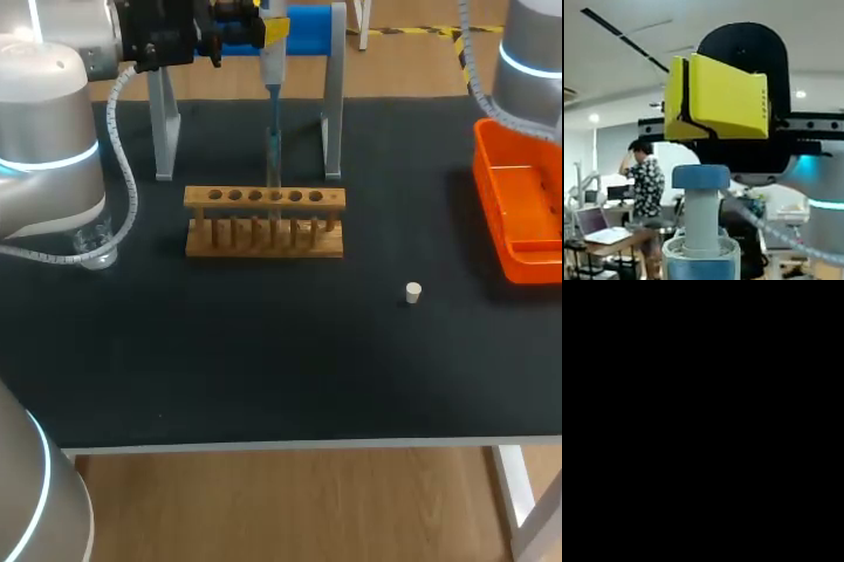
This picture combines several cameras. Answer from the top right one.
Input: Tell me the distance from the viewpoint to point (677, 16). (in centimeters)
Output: Around 237.9cm
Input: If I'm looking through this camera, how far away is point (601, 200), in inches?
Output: Around 122.8in
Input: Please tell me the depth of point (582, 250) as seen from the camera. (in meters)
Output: Around 1.746m
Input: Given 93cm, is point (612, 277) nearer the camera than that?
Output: Nope
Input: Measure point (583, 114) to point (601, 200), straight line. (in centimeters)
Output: Around 244.1cm
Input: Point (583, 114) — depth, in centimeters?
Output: Around 495.4cm
